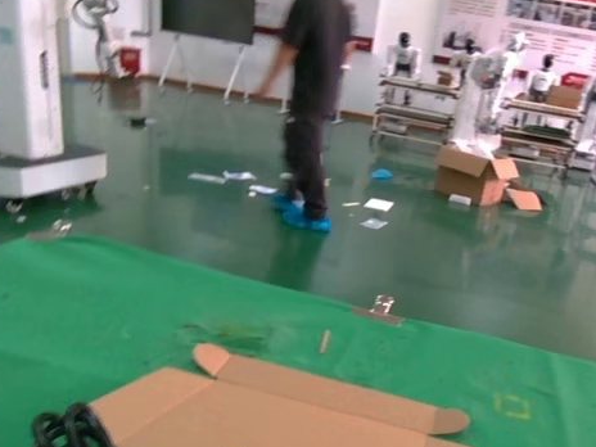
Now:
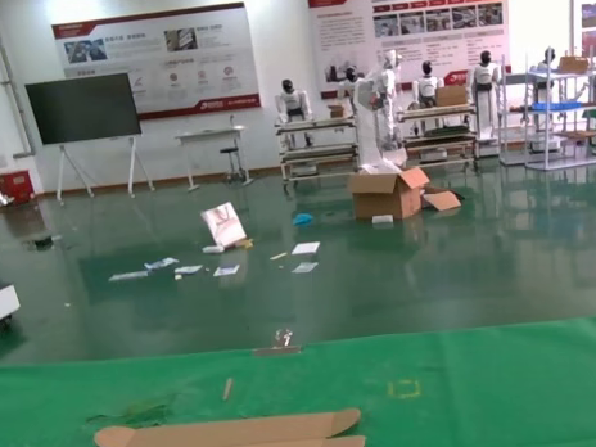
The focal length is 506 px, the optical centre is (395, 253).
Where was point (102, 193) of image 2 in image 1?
[199, 91]
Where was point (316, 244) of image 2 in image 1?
[390, 204]
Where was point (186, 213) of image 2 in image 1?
[271, 134]
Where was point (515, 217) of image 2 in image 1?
[587, 238]
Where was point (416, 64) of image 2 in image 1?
[537, 55]
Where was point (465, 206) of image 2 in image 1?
[543, 211]
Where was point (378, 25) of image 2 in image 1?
[512, 3]
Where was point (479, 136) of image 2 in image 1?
[578, 146]
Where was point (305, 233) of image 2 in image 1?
[379, 189]
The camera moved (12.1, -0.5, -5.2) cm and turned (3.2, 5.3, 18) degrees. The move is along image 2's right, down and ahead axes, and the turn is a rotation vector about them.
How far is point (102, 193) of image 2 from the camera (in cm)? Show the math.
Match in image 1: (199, 91)
Lens distortion: small
Without the rotation = (199, 91) rotated by (-3.2, -5.3, -18) degrees = (108, 192)
Disparity in x = 108 - 102 = 6 px, too small to triangulate
Estimated depth ~ 657.7 cm
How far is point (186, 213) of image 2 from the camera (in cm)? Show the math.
Match in image 1: (271, 134)
Lens distortion: small
Without the rotation = (271, 134) rotated by (-3.2, -5.3, -18) degrees = (195, 212)
Disparity in x = 195 - 186 = 9 px, too small to triangulate
Estimated depth ~ 515.8 cm
